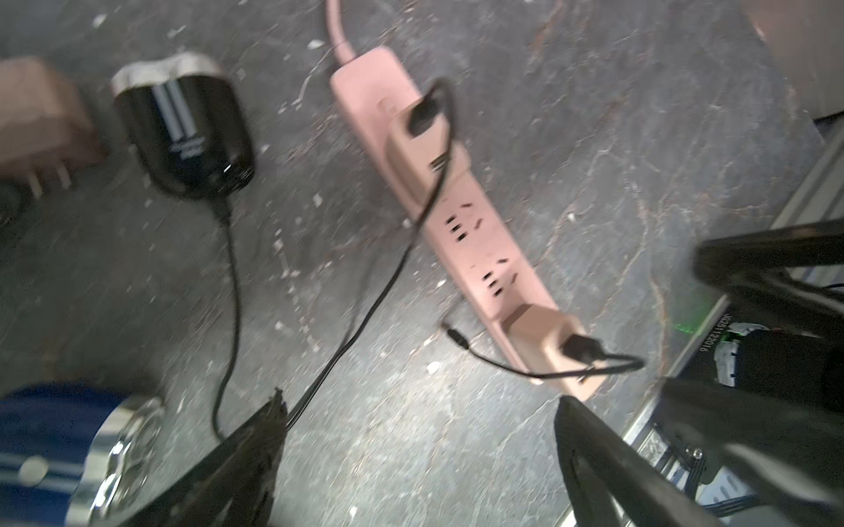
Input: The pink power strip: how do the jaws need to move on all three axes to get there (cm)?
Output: 3.0cm to the right, then 1.2cm up, then 11.0cm forward
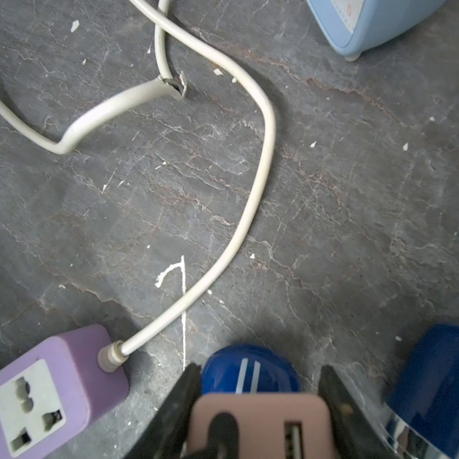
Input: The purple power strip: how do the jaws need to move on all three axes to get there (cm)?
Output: 9.0cm to the left, then 4.1cm down, then 2.1cm forward
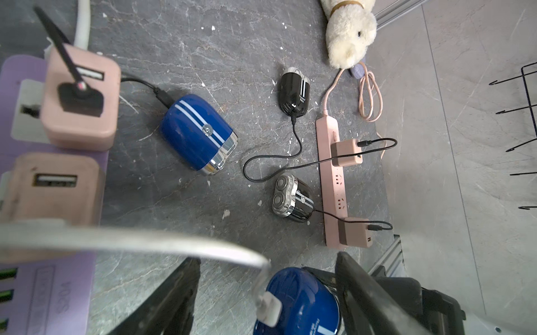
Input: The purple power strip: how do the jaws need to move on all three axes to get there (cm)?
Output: 11.8cm to the left, then 2.4cm down, then 0.6cm back
